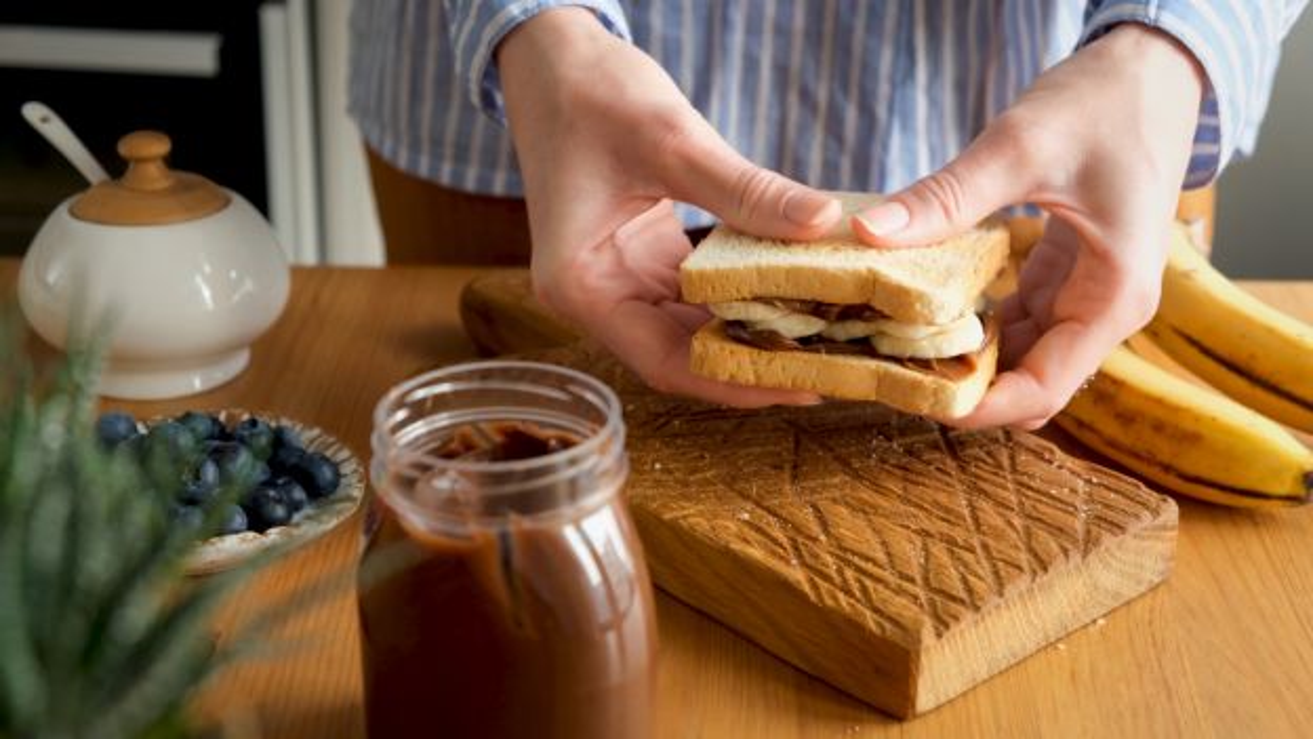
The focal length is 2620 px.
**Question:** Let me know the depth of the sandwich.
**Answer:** 41.1 inches.

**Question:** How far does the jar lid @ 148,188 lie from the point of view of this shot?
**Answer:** 44.7 inches.

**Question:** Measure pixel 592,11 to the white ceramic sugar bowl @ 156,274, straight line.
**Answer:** 8.6 inches.

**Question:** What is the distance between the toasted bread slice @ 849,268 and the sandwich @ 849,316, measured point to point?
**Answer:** 1.2 inches.

